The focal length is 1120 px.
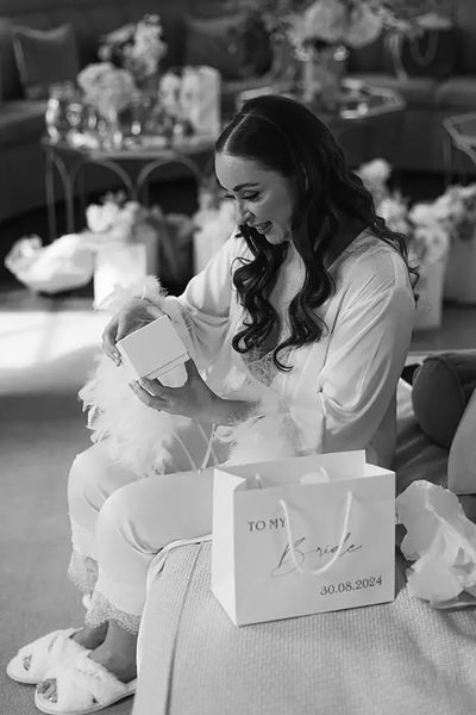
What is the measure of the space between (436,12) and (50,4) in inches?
84.9

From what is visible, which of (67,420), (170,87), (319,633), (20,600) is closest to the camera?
(319,633)

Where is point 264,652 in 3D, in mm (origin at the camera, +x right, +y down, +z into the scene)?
(34, 375, 1425)

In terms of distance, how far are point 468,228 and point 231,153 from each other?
8.20 ft

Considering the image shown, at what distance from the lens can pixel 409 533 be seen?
1610mm

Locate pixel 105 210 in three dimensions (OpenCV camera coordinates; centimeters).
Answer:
(-48, -53, 401)

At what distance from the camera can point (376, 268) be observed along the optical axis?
1.74 meters

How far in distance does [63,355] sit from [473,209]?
1.58m

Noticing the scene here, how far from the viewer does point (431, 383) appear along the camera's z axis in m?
1.99

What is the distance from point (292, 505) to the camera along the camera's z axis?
4.70 feet

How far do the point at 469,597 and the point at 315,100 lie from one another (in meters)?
3.42

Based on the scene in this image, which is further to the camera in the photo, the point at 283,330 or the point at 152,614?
the point at 283,330

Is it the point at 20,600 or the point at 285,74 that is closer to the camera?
the point at 20,600

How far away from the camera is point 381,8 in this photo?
4.50 metres

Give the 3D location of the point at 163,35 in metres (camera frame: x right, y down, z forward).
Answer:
(-0.42, -1.80, 6.26)

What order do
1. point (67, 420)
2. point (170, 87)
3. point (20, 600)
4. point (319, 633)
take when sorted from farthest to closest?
point (170, 87) > point (67, 420) > point (20, 600) > point (319, 633)

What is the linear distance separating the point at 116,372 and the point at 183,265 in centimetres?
237

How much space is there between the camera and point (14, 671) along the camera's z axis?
1947mm

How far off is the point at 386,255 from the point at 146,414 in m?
0.46

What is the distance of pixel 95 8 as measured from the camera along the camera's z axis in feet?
20.5

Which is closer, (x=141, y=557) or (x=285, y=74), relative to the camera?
(x=141, y=557)

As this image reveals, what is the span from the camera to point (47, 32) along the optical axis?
583 centimetres

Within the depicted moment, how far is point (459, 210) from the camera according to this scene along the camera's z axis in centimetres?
404
